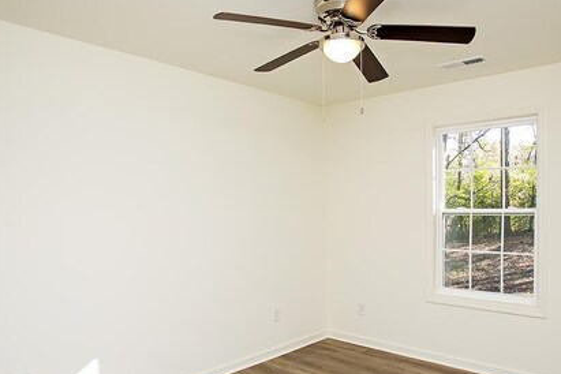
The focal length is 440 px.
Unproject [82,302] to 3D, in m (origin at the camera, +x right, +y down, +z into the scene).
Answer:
(-1.30, 0.77, 2.97)

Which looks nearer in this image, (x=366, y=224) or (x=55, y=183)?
(x=55, y=183)

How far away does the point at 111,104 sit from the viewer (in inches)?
126

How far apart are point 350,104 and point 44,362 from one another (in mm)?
3447

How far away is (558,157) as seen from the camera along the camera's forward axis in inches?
125

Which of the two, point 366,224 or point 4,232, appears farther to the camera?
point 366,224

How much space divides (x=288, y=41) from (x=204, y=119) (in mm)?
1104

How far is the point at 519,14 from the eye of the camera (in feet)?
8.05

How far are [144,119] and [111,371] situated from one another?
1.80m

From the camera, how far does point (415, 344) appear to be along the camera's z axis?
3926 mm

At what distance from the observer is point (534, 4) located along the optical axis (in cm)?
233

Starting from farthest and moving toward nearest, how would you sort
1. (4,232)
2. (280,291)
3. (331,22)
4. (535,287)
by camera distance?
(280,291) → (535,287) → (4,232) → (331,22)

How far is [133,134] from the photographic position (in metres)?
3.28

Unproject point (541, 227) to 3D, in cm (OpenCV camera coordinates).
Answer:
(205, 31, 323)

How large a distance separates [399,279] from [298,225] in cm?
114

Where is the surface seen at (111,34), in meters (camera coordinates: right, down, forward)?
(-1.04, -0.94, 2.94)

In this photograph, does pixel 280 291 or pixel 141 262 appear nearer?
pixel 141 262

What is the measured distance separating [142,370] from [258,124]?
2.28 m

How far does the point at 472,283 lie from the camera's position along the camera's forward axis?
3.73m

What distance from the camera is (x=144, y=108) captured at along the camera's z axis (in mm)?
3352

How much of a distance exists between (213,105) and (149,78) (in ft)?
1.89

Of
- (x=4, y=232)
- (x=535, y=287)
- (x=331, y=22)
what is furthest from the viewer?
(x=535, y=287)

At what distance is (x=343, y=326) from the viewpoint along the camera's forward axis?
14.9 feet
